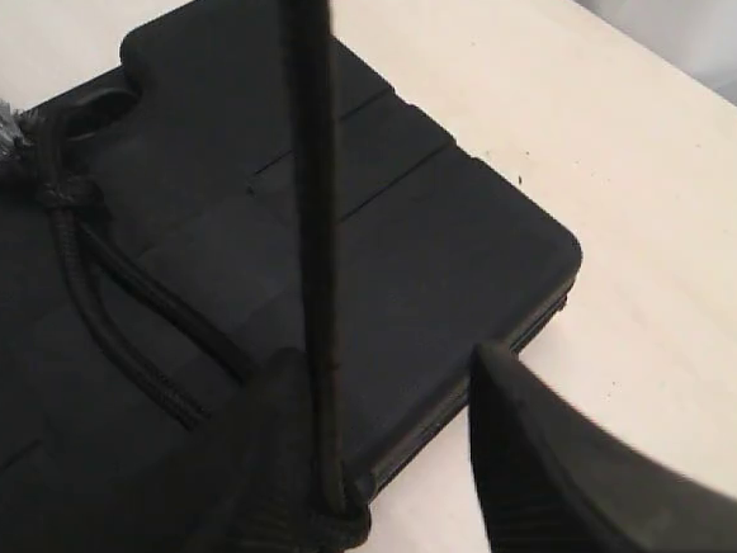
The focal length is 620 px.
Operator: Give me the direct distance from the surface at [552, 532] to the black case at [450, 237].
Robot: About 169 millimeters
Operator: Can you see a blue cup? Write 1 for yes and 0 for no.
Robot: 0
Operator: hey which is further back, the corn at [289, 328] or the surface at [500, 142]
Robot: I don't see the corn anywhere in the frame.
